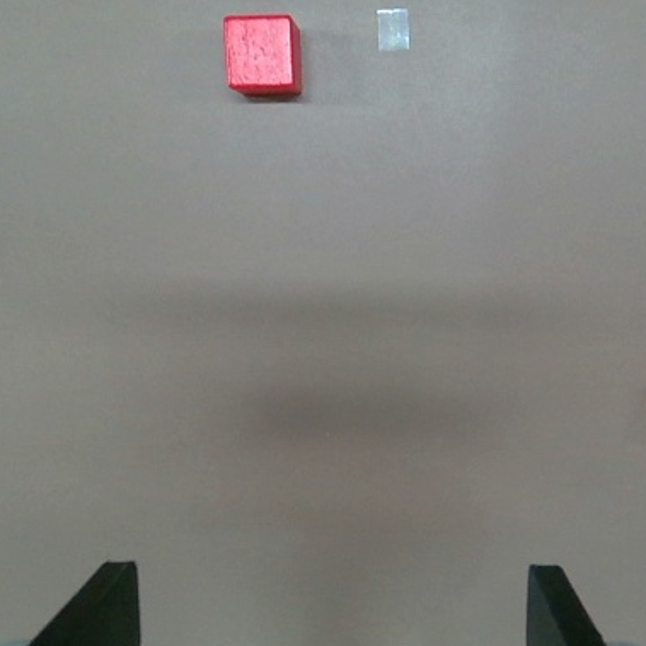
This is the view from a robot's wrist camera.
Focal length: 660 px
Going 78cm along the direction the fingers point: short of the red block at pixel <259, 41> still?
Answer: no
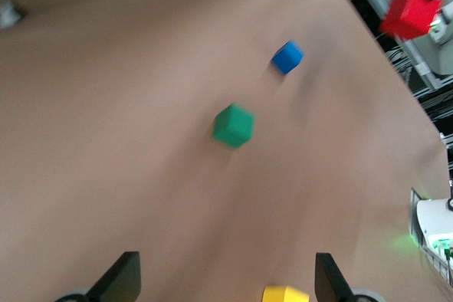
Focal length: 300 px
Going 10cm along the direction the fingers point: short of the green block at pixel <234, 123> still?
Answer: yes
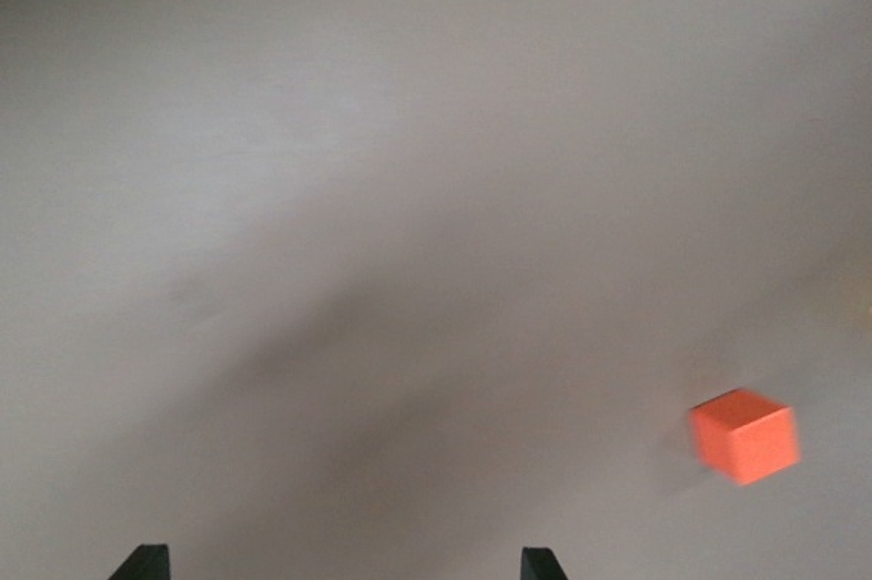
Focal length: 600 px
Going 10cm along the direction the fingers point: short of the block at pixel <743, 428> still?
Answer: yes
